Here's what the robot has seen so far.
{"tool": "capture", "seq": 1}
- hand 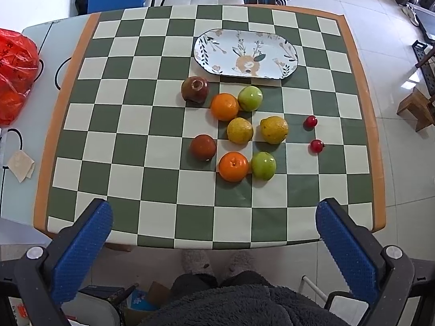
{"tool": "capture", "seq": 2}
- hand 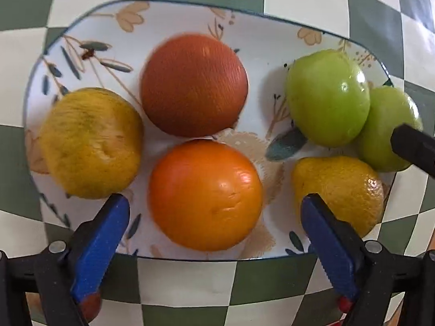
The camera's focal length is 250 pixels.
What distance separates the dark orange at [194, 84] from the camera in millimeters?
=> 106
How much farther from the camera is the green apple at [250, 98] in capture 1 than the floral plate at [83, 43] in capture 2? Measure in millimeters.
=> 419
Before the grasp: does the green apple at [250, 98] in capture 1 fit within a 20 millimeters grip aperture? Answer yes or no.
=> No.
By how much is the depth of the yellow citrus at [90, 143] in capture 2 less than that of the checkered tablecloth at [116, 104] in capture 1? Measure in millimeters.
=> 489
